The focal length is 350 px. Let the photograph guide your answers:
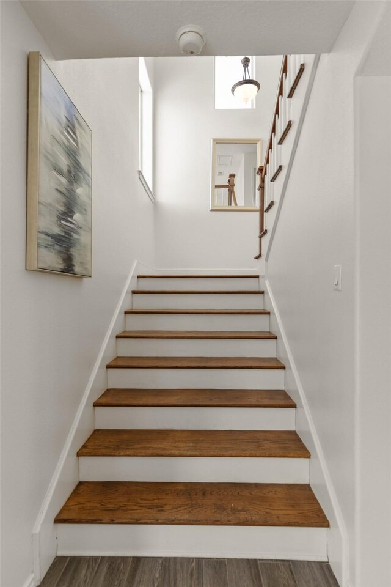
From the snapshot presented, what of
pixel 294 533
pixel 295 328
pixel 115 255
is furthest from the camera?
pixel 115 255

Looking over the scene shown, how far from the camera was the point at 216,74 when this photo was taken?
178 inches

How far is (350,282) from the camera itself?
4.05ft

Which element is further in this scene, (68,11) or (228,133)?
(228,133)

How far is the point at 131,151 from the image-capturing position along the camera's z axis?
307 centimetres

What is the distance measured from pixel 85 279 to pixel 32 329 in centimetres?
65

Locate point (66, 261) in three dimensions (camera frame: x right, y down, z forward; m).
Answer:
(-0.57, -0.14, 1.54)

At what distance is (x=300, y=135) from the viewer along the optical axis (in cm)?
190

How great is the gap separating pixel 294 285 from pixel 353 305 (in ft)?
2.75

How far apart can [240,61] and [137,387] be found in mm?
4360

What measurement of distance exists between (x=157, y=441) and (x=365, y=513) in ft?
3.14

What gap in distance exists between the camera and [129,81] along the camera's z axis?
3070 millimetres

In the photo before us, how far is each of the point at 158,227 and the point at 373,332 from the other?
3.65 metres

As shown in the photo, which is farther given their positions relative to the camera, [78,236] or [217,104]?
[217,104]

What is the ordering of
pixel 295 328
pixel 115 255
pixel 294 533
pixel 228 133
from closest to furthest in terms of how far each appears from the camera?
pixel 294 533 < pixel 295 328 < pixel 115 255 < pixel 228 133

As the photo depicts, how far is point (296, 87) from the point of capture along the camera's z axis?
1964 millimetres

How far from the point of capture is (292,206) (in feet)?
6.84

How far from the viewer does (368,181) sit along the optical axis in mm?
1188

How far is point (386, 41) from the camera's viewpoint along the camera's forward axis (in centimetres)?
110

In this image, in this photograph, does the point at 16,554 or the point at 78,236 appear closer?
the point at 16,554

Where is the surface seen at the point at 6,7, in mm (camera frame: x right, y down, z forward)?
(-609, -922, 1132)

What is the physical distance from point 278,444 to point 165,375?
2.50 ft

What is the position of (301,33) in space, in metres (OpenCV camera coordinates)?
(0.40, -0.98, 1.33)
